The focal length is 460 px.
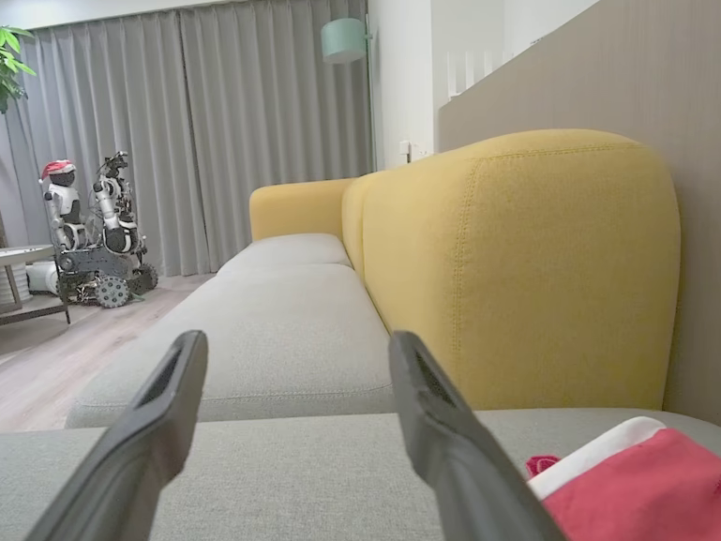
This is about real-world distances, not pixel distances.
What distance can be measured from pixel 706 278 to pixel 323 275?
0.998m

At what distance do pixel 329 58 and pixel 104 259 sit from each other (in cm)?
204.0

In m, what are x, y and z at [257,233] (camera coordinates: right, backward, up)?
(-0.667, -2.961, 0.237)

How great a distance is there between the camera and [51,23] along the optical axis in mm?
3386

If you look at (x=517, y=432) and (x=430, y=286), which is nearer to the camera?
(x=517, y=432)

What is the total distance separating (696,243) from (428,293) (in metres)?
0.332

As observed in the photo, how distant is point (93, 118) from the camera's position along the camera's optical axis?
354.2 cm

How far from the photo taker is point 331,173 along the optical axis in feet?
12.436

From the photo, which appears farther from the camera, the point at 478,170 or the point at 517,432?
the point at 478,170

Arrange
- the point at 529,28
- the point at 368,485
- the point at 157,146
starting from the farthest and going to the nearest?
the point at 157,146 → the point at 529,28 → the point at 368,485

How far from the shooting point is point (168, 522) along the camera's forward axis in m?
0.325

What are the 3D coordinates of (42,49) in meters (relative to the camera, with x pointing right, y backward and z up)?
(-2.497, -3.431, 1.765)

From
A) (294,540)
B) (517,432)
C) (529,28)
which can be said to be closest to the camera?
(294,540)

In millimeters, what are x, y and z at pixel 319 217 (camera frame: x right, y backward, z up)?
(-263, -2927, 332)

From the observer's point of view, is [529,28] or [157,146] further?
[157,146]

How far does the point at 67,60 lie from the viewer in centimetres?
346.5

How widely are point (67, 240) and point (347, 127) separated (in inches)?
92.17

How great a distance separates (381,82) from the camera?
3173 mm

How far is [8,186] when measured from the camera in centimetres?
332.7

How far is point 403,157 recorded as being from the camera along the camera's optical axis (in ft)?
8.399

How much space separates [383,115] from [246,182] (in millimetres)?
1241

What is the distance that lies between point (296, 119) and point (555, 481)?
12.261 feet

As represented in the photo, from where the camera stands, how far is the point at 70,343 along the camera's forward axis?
6.653 feet
